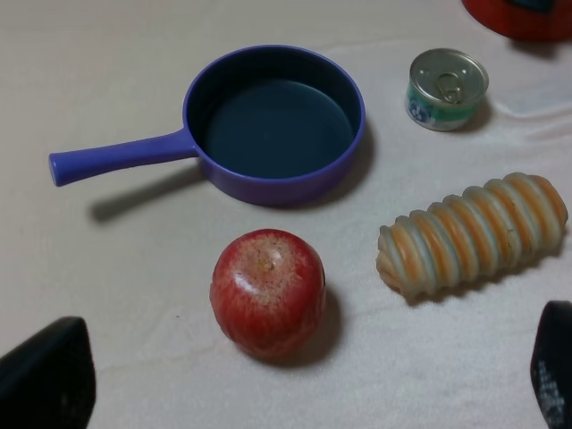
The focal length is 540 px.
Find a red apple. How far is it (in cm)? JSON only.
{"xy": [269, 290], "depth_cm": 31.5}
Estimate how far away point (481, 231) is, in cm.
37.2
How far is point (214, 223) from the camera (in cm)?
41.7
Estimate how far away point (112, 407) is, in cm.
34.4
